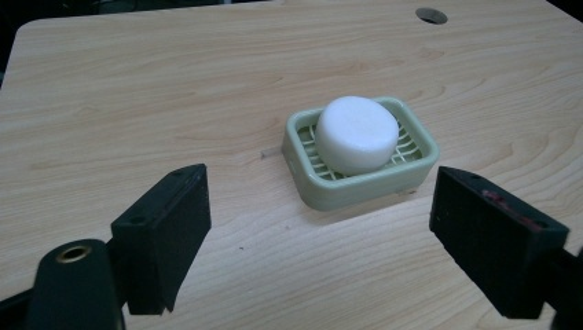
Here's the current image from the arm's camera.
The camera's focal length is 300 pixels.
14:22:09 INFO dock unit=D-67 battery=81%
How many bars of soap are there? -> There is one bar of soap.
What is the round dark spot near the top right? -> A hole in the tabletop
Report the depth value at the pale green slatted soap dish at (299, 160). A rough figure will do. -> 237 mm
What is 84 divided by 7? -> 84 divided by 7 is 12.
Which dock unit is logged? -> D-67
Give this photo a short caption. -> White soap in a pale green dish
